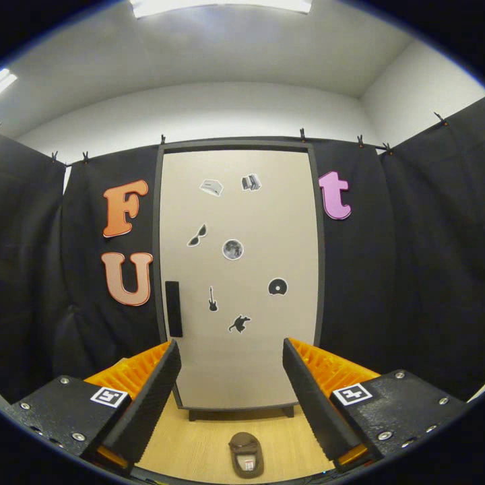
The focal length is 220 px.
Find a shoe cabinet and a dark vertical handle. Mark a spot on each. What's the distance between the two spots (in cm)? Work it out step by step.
Shoe cabinet: pixel (238, 269), depth ≈ 42.2 cm
Dark vertical handle: pixel (174, 308), depth ≈ 40.3 cm
Gap across the image ≈ 15.1 cm
Depth gap = 42.2 − 40.3 = 1.9 cm
Distance = √(gap across the image² + depth gap²) = √(15.1² + 1.9²) = 15.2 cm
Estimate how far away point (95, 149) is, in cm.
105.8
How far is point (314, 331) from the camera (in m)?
0.42
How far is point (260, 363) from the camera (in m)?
0.42
